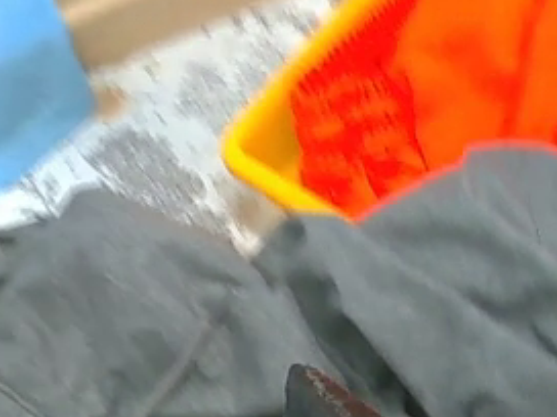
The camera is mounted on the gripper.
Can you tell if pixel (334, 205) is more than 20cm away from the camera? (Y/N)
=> Y
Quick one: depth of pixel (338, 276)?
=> About 38.7cm
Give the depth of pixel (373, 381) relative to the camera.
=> About 39.4cm
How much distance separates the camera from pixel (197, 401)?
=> About 38.7cm
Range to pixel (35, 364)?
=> About 40.4cm
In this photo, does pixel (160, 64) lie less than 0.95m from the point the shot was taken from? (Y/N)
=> Y
